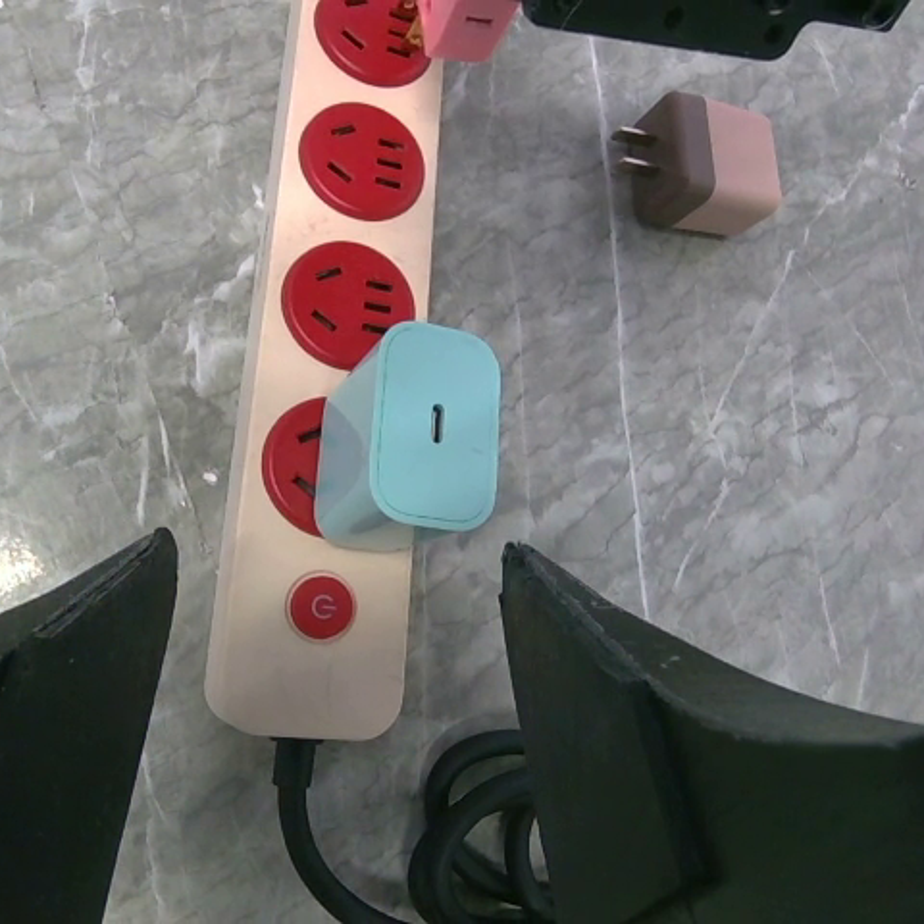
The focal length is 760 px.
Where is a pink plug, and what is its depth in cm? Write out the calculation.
Pixel: (461, 29)
Edges: (422, 31), (505, 31)
Span in pixels = 505 − 422 = 83 px
Actual span ≈ 2.1 cm
Depth = focal length × actual span ÷ span in pixels = 760 × 2.1 ÷ 83 = 19.2 cm
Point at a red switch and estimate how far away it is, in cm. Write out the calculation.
Pixel: (320, 605)
Edges: (287, 607), (355, 607)
Span in pixels = 355 − 287 = 68 px
Actual span ≈ 1.6 cm
Depth = focal length × actual span ÷ span in pixels = 760 × 1.6 ÷ 68 = 17.9 cm
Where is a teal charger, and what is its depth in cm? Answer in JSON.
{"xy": [410, 422], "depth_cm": 14.9}
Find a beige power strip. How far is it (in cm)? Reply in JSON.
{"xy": [282, 682], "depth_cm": 18.0}
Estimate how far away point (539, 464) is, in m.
0.24
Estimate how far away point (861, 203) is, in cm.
31.6
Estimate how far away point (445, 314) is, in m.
0.24
